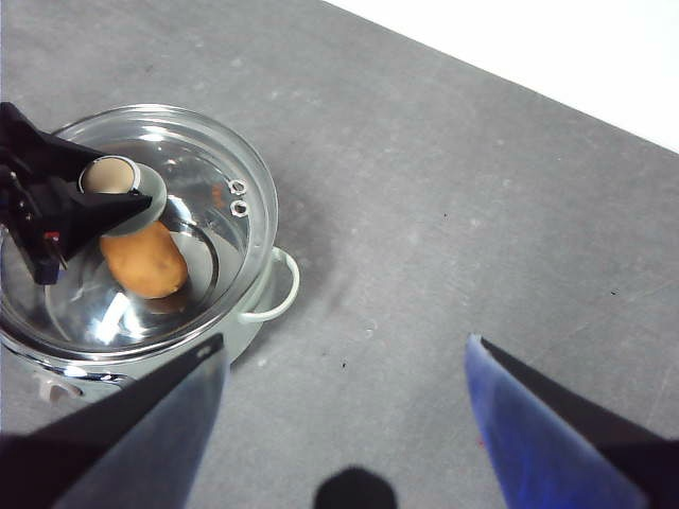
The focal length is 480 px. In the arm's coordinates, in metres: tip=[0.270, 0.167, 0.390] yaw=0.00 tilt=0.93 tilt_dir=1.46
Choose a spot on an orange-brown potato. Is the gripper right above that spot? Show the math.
Orange-brown potato: pixel (144, 263)
Spot straight below the gripper: (282, 486)
Gap right in the picture ≈ -0.139 m
Gap up in the picture ≈ 0.163 m
Picture right, in the arm's axes = (cos(yaw), sin(yaw)) = (cos(0.00), sin(0.00)) = (1.000, 0.000)
Picture up, in the arm's axes = (-sin(yaw), cos(yaw)) = (0.000, 1.000)
Move = gap right · picture right + gap up · picture up = -0.139 · (1.000, 0.000) + 0.163 · (0.000, 1.000) = (-0.139, 0.163) m
Goal = tip + move = (0.270, 0.167) + (-0.139, 0.163) = (0.131, 0.330) m
Distance to move = √((-0.139)² + 0.163²) = 0.214 m
Lined up (within 0.02 m)? 0.214 ≥ 0.02, so no
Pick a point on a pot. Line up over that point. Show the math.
Pot: pixel (240, 327)
Spot straight below the gripper: (282, 486)
Gap right in the picture ≈ -0.051 m
Gap up in the picture ≈ 0.114 m
Picture right, in the arm's axes = (cos(yaw), sin(yaw)) = (cos(0.00), sin(0.00)) = (1.000, 0.000)
Picture up, in the arm's axes = (-sin(yaw), cos(yaw)) = (0.000, 1.000)
Move = gap right · picture right + gap up · picture up = -0.051 · (1.000, 0.000) + 0.114 · (0.000, 1.000) = (-0.051, 0.114) m
Goal = tip + move = (0.270, 0.167) + (-0.051, 0.114) = (0.219, 0.281) m
Distance to move = √((-0.051)² + 0.114²) = 0.125 m
Lined up before moving (within 0.02 m)? 0.125 ≥ 0.02, so no
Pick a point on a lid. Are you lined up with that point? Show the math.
Lid: pixel (192, 159)
Spot straight below the gripper: (282, 486)
Gap right in the picture ≈ -0.113 m
Gap up in the picture ≈ 0.261 m
Picture right, in the arm's axes = (cos(yaw), sin(yaw)) = (cos(0.00), sin(0.00)) = (1.000, 0.000)
Picture up, in the arm's axes = (-sin(yaw), cos(yaw)) = (0.000, 1.000)
Move = gap right · picture right + gap up · picture up = -0.113 · (1.000, 0.000) + 0.261 · (0.000, 1.000) = (-0.113, 0.261) m
Goal = tip + move = (0.270, 0.167) + (-0.113, 0.261) = (0.157, 0.428) m
Distance to move = √((-0.113)² + 0.261²) = 0.284 m
Lined up (within 0.02 m)? 0.284 ≥ 0.02, so no
